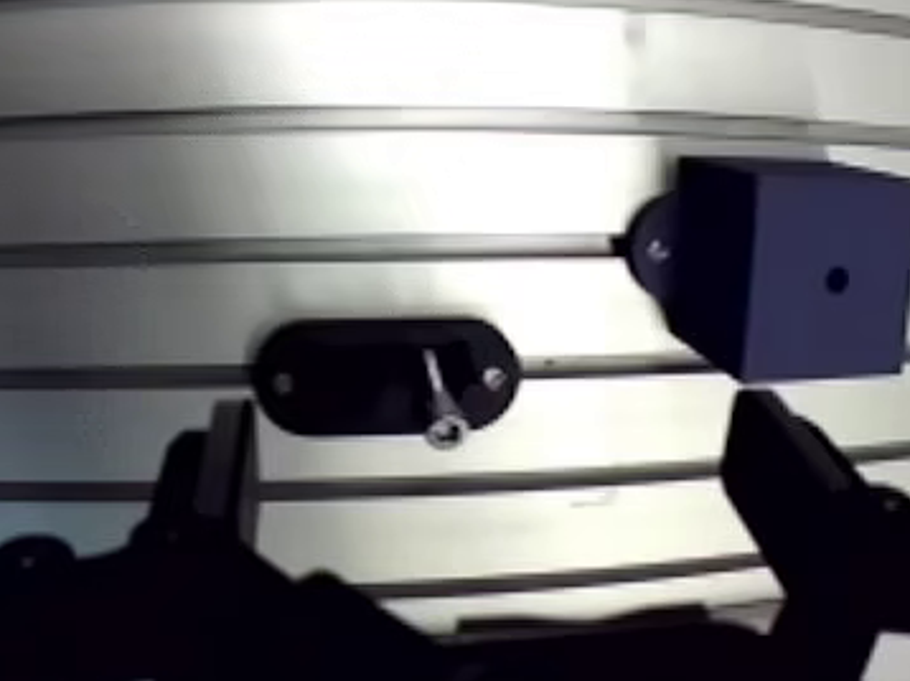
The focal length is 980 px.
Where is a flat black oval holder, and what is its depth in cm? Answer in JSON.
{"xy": [387, 379], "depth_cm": 36.8}
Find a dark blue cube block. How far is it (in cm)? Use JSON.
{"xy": [799, 273], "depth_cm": 31.3}
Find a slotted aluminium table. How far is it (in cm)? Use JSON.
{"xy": [16, 128], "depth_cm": 36.0}
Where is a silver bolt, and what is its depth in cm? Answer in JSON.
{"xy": [438, 392], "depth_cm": 36.3}
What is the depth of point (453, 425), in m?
0.362
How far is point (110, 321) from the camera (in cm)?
37.6
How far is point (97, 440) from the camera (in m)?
0.387
